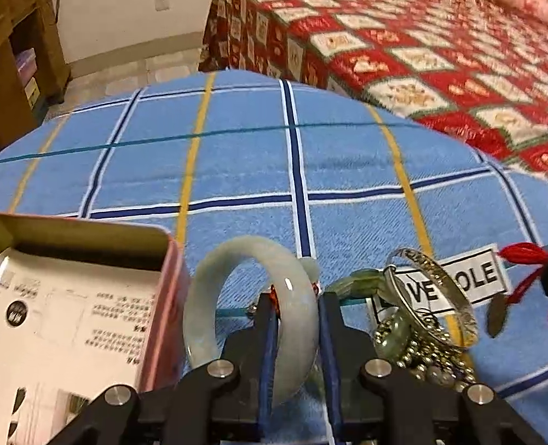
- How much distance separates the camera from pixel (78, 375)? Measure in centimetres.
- 14.8 centimetres.
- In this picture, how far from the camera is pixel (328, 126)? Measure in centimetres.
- 27.5 centimetres.
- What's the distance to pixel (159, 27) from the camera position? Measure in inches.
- 70.6 inches.
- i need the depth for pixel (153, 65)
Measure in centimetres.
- 180.4 centimetres.
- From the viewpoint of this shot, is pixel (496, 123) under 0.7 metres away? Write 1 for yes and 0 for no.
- 1
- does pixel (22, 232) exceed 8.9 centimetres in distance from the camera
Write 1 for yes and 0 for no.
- 1
